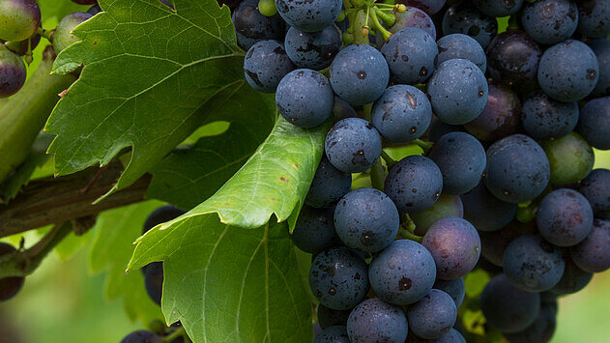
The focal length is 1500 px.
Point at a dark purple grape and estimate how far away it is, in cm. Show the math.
Position in the image: (517, 168)
Opposite edges: (514, 134), (519, 201)
Size in the image = √((519 - 514)² + (201 - 134)²) = 67 px
True size ≈ 1.5 cm
Depth = focal length · true size / size in the image = 1500 · 1.5 / 67 = 33.6 cm
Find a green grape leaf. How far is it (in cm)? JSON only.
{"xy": [240, 310], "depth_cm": 31.1}
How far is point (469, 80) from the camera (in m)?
0.306
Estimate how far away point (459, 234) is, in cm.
30.8
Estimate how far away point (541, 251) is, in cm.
33.9
